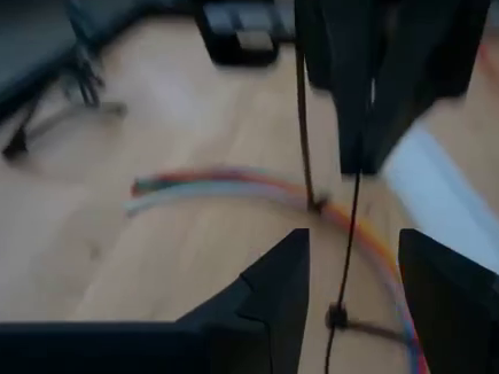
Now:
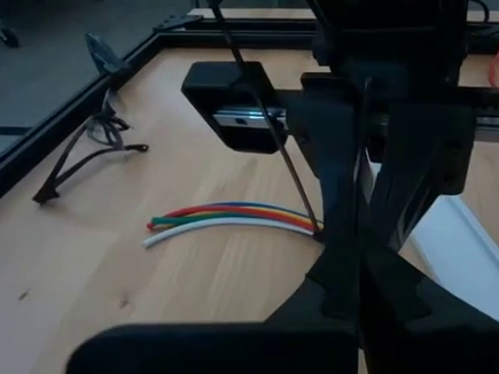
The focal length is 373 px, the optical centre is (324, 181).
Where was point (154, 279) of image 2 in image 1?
[127, 235]
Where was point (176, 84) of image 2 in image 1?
[158, 52]
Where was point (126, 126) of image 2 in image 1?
[103, 83]
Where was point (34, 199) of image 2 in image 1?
[1, 155]
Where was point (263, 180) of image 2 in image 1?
[246, 143]
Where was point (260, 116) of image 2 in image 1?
moved
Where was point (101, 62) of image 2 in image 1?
[78, 24]
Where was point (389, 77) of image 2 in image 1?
moved
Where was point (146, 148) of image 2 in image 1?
[124, 111]
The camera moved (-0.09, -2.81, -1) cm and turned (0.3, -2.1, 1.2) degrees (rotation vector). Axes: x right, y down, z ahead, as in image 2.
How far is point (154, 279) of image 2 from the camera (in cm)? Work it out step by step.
Same point in image 1: (127, 235)
Lens distortion: small
Corrected for the turn = (127, 235) rotated by (-0.3, 2.1, -1.2) degrees = (145, 240)
Disparity in y = 240 − 279 = -39 px
Pixels from centre = 240 − 181 = 59 px
Depth = (focal length × move down − pixels from centre × move ahead) / disparity = (373 × (-2.81) − 59 × (-1)) / (-39) = (-1048.13 − (-59)) / (-39) = -989.13 / (-39) = 25.4 cm
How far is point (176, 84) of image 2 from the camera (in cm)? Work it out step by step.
Same point in image 1: (158, 52)
Lens distortion: small
Corrected for the turn = (158, 52) rotated by (-0.3, 2.1, -1.2) degrees = (172, 59)
Disparity in y = 59 − 84 = -25 px
Pixels from centre = 59 − 181 = -122 px
Depth = (focal length × move down − pixels from centre × move ahead) / disparity = (373 × (-2.81) − (-122) × (-1)) / (-25) = (-1048.13 − 122) / (-25) = -1170.13 / (-25) = 46.8 cm
